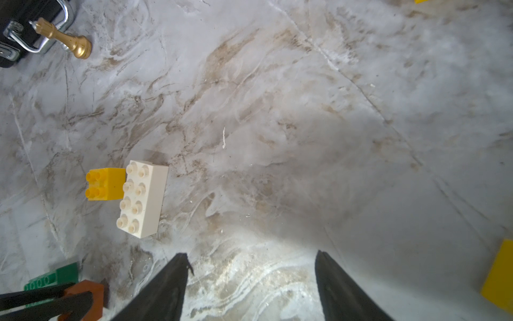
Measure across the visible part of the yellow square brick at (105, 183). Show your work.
Physical span: about 3.1 cm
Edges: (105, 168), (105, 199)
Span in the image = 199 - 168 = 31 px
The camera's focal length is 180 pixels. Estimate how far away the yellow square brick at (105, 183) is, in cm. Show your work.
Distance from the camera = focal length * physical span / span in the image = 180 * 3.1 / 31 = 18.0 cm
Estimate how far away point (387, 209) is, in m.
0.12
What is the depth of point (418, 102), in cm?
11.5
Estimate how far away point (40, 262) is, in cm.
25.4
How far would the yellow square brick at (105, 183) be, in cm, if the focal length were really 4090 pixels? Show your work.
Distance from the camera = focal length * physical span / span in the image = 4090 * 3.1 / 31 = 409.0 cm
